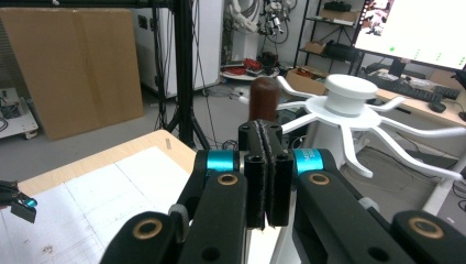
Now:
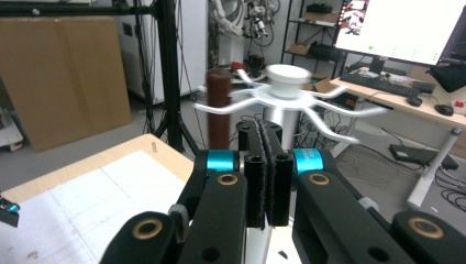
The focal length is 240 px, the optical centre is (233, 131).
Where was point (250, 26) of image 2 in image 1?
[265, 23]
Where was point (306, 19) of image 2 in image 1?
[323, 17]
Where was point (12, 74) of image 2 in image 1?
[30, 63]
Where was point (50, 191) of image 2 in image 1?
[65, 185]
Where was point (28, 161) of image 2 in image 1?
[42, 149]
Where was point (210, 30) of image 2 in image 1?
[224, 25]
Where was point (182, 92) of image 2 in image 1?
[196, 87]
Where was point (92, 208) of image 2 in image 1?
[106, 204]
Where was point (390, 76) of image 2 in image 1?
[411, 79]
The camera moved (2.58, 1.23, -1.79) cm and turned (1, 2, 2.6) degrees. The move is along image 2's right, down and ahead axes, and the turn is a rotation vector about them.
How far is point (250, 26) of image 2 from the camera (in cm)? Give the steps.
Same point in image 1: (265, 23)
Lens distortion: small
Without the rotation = (265, 23) rotated by (-1, -2, -2.6) degrees = (252, 27)
Shift in x = 252 - 250 = 2 px, too small to triangulate
Depth by eye ≈ 308.1 cm
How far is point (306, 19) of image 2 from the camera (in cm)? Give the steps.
Same point in image 1: (323, 17)
Lens distortion: small
Without the rotation = (323, 17) rotated by (-1, -2, -2.6) degrees = (308, 20)
Shift in x = 308 - 306 = 2 px, too small to triangulate
Depth by eye ≈ 304.6 cm
